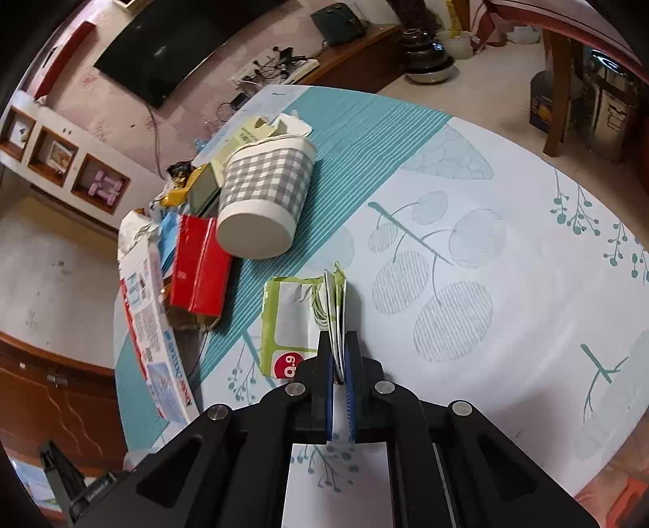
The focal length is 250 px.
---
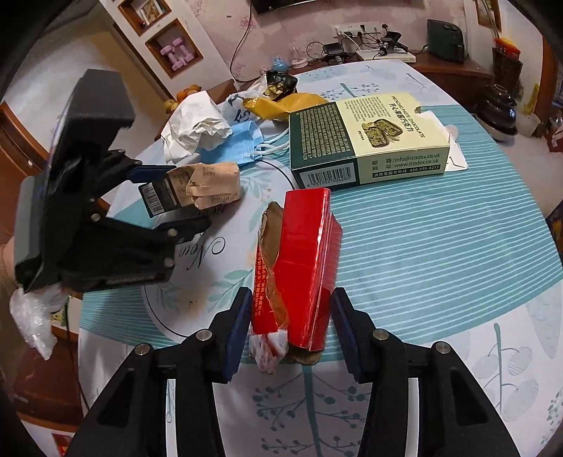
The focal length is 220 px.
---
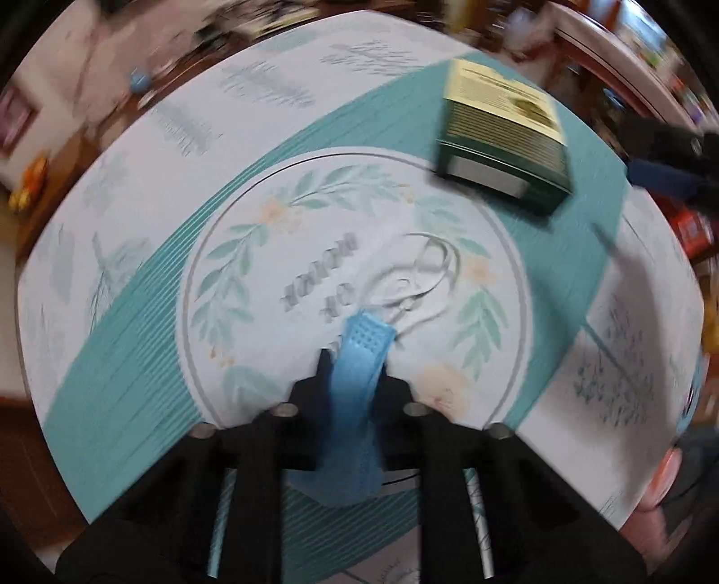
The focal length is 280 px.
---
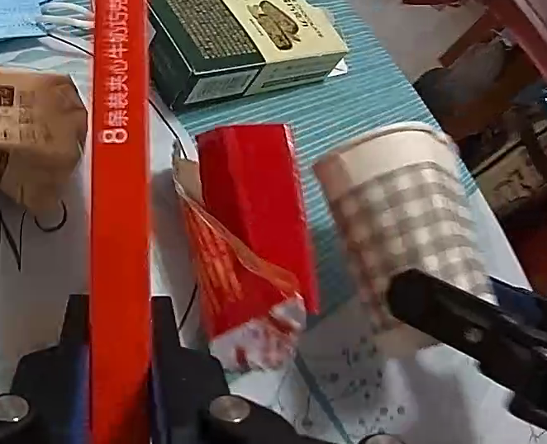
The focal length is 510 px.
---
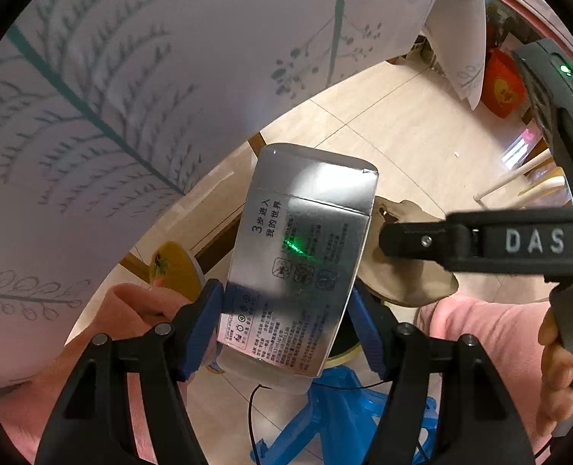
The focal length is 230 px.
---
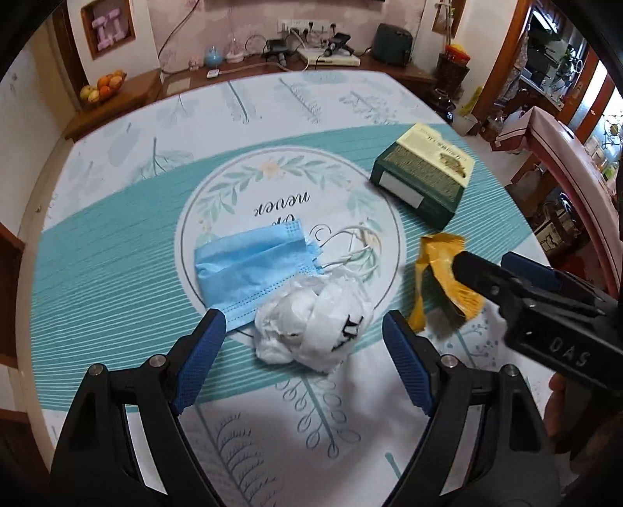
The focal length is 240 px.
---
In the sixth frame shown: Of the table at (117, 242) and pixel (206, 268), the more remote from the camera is the table at (117, 242).
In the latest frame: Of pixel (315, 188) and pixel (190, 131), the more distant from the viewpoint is pixel (190, 131).
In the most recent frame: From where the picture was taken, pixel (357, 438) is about 13 cm away.
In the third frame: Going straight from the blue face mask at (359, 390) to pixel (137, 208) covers 24 cm.
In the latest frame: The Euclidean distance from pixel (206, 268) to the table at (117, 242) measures 13 cm.
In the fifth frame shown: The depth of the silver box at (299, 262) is 10 cm.
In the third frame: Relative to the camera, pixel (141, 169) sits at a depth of 20 cm.
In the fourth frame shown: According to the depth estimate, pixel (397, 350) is 20 cm from the camera.
